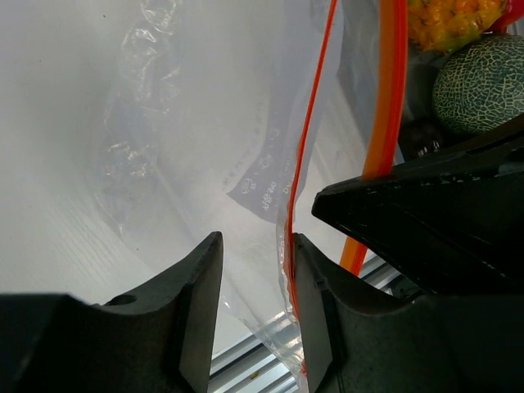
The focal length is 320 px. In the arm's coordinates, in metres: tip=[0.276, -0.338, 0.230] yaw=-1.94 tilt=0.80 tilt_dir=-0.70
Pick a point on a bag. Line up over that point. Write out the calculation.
Bag: at (156, 123)
Going straight down, the gripper lands at: (197, 193)
Error right in the picture: about -0.042 m
Error up in the picture: about 0.074 m
Picture right, in the arm's axes = (cos(yaw), sin(yaw)) = (cos(-1.94), sin(-1.94)) = (-0.361, -0.933)
Picture up, in the arm's axes = (-sin(yaw), cos(yaw)) = (0.933, -0.361)
Move = error right * picture right + error up * picture up = -0.042 * (-0.361, -0.933) + 0.074 * (0.933, -0.361) = (0.084, 0.012) m
Goal = tip + move = (0.276, -0.338) + (0.084, 0.012) = (0.360, -0.326) m
Distance to move = sqrt(0.084^2 + 0.012^2) = 0.085 m
Already lined up (within 0.02 m)? 0.085 >= 0.02, so no
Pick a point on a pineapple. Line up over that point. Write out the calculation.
Pineapple: at (450, 20)
Going straight down, the gripper lands at: (197, 193)
Error right in the picture: about 0.246 m
Error up in the picture: about 0.183 m
Picture right, in the arm's axes = (cos(yaw), sin(yaw)) = (cos(-1.94), sin(-1.94)) = (-0.361, -0.933)
Picture up, in the arm's axes = (-sin(yaw), cos(yaw)) = (0.933, -0.361)
Move = error right * picture right + error up * picture up = 0.246 * (-0.361, -0.933) + 0.183 * (0.933, -0.361) = (0.082, -0.296) m
Goal = tip + move = (0.276, -0.338) + (0.082, -0.296) = (0.358, -0.634) m
Distance to move = sqrt(0.082^2 + (-0.296)^2) = 0.307 m
Already lined up (within 0.02 m)? 0.307 >= 0.02, so no
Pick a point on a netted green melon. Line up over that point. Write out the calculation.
Netted green melon: at (483, 86)
Going straight down, the gripper lands at: (197, 193)
Error right in the picture: about 0.280 m
Error up in the picture: about 0.117 m
Picture right, in the arm's axes = (cos(yaw), sin(yaw)) = (cos(-1.94), sin(-1.94)) = (-0.361, -0.933)
Picture up, in the arm's axes = (-sin(yaw), cos(yaw)) = (0.933, -0.361)
Move = error right * picture right + error up * picture up = 0.280 * (-0.361, -0.933) + 0.117 * (0.933, -0.361) = (0.008, -0.303) m
Goal = tip + move = (0.276, -0.338) + (0.008, -0.303) = (0.284, -0.641) m
Distance to move = sqrt(0.008^2 + (-0.303)^2) = 0.303 m
Already lined up (within 0.02 m)? 0.303 >= 0.02, so no
